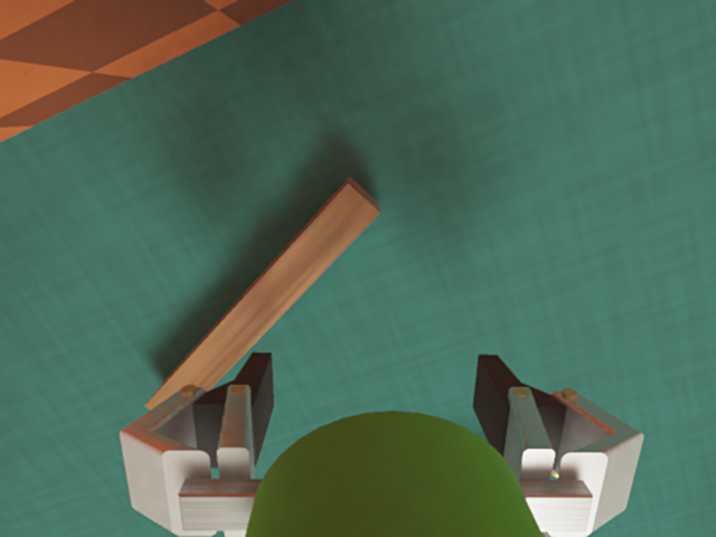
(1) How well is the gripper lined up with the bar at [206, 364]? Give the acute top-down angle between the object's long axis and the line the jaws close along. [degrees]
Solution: 48
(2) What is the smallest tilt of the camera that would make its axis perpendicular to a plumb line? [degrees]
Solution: 70
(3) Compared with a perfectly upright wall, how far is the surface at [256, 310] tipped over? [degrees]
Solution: 90
